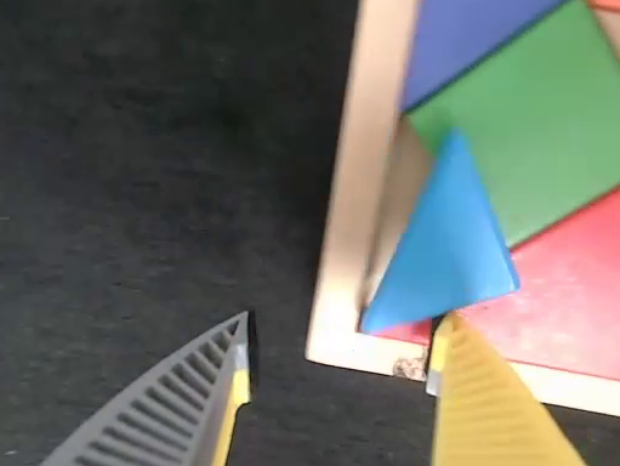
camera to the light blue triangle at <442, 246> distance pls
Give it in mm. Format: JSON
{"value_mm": 113}
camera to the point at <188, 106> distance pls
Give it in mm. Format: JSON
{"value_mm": 118}
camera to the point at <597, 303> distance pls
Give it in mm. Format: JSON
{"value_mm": 125}
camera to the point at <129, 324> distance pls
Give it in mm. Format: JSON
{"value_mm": 142}
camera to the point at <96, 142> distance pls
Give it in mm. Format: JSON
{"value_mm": 123}
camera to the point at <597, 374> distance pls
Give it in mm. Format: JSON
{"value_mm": 131}
